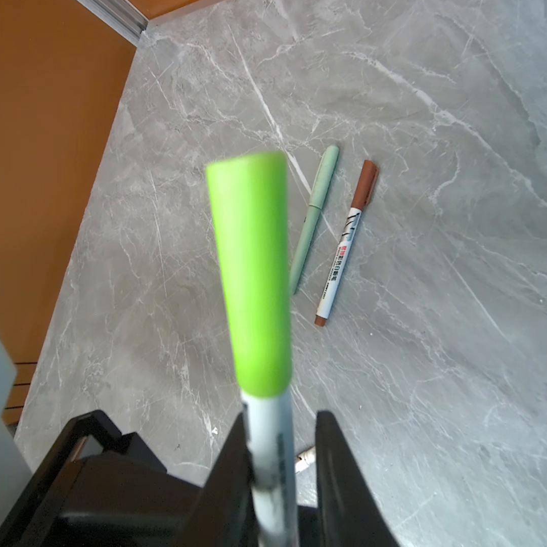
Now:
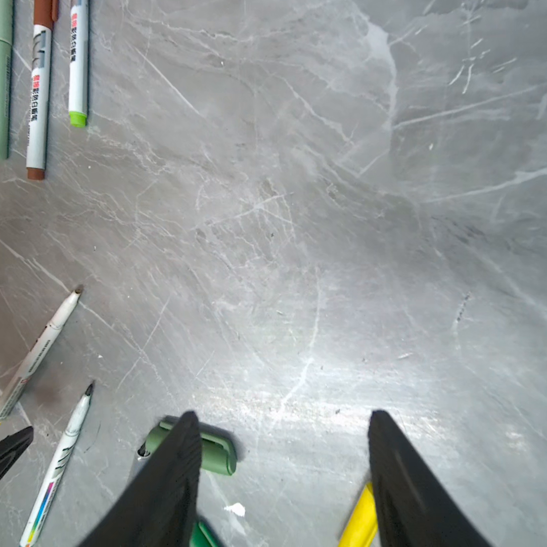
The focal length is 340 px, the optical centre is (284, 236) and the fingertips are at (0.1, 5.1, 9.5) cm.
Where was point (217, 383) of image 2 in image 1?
out of view
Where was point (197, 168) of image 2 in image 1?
[492, 386]
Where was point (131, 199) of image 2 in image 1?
[409, 381]
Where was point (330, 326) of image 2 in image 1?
out of view
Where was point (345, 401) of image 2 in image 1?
out of view
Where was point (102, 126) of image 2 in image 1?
[392, 305]
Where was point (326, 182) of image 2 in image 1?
out of view
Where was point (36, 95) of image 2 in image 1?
[340, 261]
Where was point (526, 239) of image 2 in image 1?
out of view
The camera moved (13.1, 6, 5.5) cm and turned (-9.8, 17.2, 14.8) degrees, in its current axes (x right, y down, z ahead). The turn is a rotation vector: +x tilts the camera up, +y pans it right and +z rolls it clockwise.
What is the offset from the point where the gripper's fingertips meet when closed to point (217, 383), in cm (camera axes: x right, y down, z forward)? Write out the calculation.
Match in image 1: out of view, so can't triangulate
Depth by eye ≈ 20.8 cm
Right of the camera ≈ -4.1 cm
Down from the camera ≈ 8.4 cm
From the fingertips = (right, down, depth) - fingertips = (-4.1, 8.4, 20.8) - (0.1, 5.1, 9.5) = (-4.2, 3.3, 11.3) cm
Between the fingers? no
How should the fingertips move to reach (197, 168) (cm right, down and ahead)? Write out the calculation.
Match in image 1: (492, 386)
Lens distortion: small
Without the rotation = (492, 386) rotated by (9.8, -17.2, -14.8) degrees = (384, 271)
Parallax in x = 384 - 197 = 187 px
Pixels from centre = 384 - 284 = 100 px
Depth = (focal length · move right - pixels from centre · move ahead) / parallax = (340 · 13.1 - 100 · 5.5) / 187 = (4454 - 550) / 187 = 3904 / 187 = 20.9 cm
Right of the camera ≈ -5.4 cm
Down from the camera ≈ -3.9 cm
From the fingertips = (right, down, depth) - fingertips = (-5.4, -3.9, 20.9) - (0.1, 5.1, 9.5) = (-5.5, -9.0, 11.4) cm
Between the fingers? no
